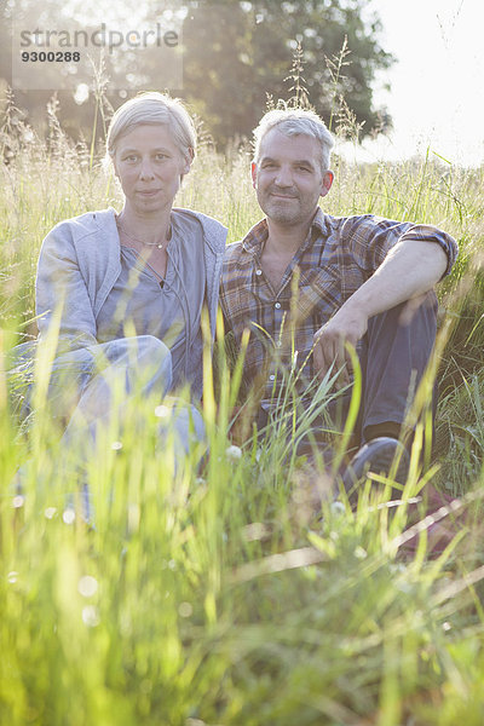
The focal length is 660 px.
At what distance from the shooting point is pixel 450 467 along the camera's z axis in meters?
2.47

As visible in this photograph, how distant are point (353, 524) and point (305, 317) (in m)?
1.65

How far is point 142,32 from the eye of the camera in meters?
18.5

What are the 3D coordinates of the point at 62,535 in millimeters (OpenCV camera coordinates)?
(-286, 274, 1053)

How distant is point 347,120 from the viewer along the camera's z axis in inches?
155

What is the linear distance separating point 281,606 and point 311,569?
97 millimetres

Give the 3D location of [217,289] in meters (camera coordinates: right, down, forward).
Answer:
(-0.11, -0.32, 2.89)

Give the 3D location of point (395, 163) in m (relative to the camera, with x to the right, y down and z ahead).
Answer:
(0.90, -1.17, 3.88)

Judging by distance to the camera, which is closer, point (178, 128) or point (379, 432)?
point (379, 432)

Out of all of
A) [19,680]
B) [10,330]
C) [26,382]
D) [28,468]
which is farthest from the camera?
[26,382]

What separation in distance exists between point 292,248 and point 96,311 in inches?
36.7

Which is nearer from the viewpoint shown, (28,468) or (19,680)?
(19,680)

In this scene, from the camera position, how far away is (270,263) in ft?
9.79

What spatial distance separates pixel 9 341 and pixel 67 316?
0.86 m

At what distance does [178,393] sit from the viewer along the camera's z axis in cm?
260

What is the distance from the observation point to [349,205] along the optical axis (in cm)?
369

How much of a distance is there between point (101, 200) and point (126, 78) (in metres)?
19.2

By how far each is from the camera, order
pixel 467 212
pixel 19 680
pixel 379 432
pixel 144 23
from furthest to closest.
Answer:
pixel 144 23 → pixel 467 212 → pixel 379 432 → pixel 19 680

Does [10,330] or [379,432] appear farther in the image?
[379,432]

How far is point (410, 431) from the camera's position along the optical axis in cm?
212

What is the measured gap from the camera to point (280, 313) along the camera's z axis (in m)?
2.92

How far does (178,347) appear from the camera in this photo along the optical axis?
272cm

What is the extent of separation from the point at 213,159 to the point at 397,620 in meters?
5.07
